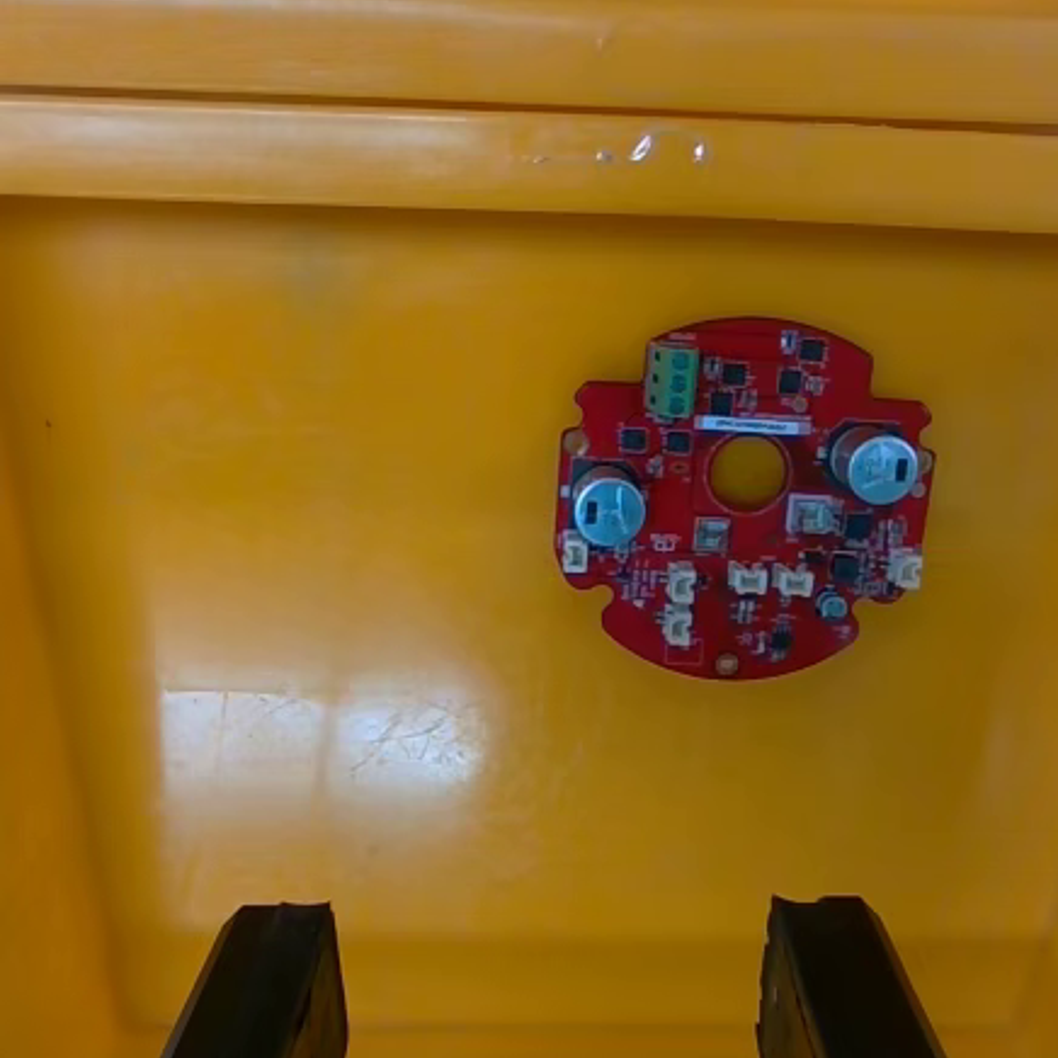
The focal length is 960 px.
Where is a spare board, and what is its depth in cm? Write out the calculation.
Pixel: (741, 496)
Opposite edges: (558, 487), (926, 510)
Span in the image = sqrt((926 - 558)**2 + (510 - 487)**2) = 369 px
Real span ~ 9.1 cm
Depth = focal length * real span / span in the image = 960 * 9.1 / 369 = 23.7 cm
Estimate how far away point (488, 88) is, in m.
0.145
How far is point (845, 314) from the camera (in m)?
0.224
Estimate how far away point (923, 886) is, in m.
0.294
